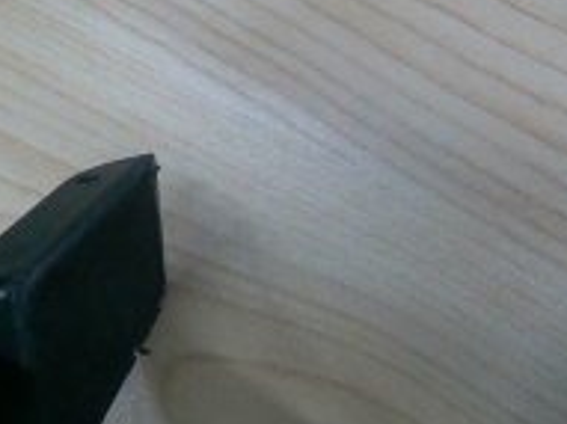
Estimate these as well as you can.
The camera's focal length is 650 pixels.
### Determine the additional camera distance of pixel 482,300 over pixel 40,327.
1.4 inches

### Determine the additional camera distance of pixel 313,51 over pixel 25,375.
2.3 inches

### What is the depth value of pixel 143,312?
3.6 inches

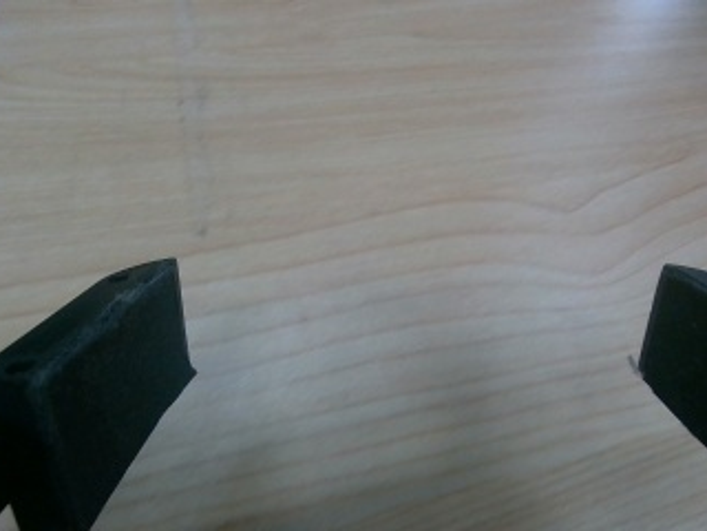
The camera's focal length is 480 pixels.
### Determine the additional camera distance of pixel 182,481 over pixel 100,302.
1.6 inches

### Determine the additional camera distance of pixel 120,206 over pixel 701,284.
3.1 inches

### What is the depth value of pixel 127,452?
2.9 inches

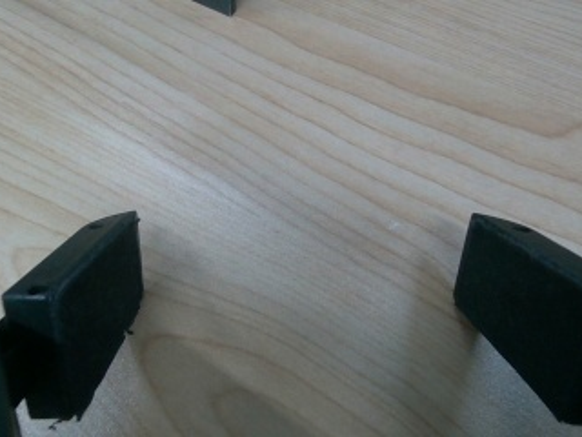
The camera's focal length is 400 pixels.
### Determine the additional camera distance of pixel 457,57 over pixel 515,379.
2.0 inches

### Determine the additional camera distance of pixel 64,42 over pixel 140,377.
2.0 inches

### What is the depth value of pixel 417,385?
3.7 inches

